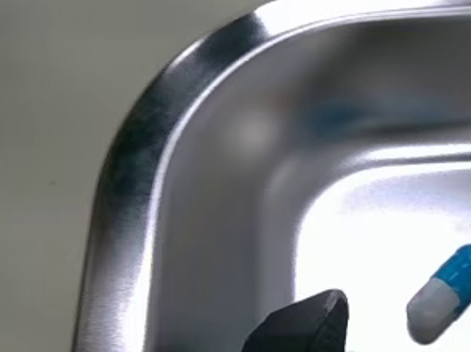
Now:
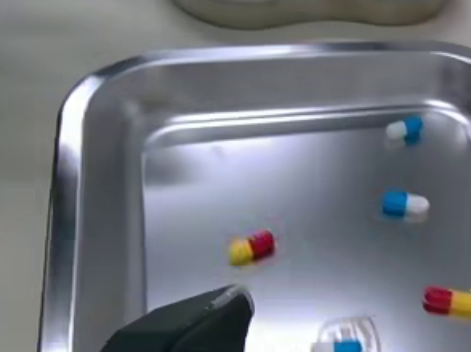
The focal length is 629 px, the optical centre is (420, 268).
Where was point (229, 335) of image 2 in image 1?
on the gripper
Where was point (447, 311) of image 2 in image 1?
out of view
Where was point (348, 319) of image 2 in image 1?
out of view
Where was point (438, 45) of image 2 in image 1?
out of view
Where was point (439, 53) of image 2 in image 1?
out of view
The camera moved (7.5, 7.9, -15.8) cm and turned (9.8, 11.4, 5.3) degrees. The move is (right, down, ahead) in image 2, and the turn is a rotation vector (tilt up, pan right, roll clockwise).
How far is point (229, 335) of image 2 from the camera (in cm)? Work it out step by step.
Match in image 1: it moves with the camera, so can't triangulate
Depth by eye ≈ 9.1 cm
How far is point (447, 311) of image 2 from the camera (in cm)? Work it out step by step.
Match in image 1: out of view, so can't triangulate
Depth by eye ≈ 24.8 cm
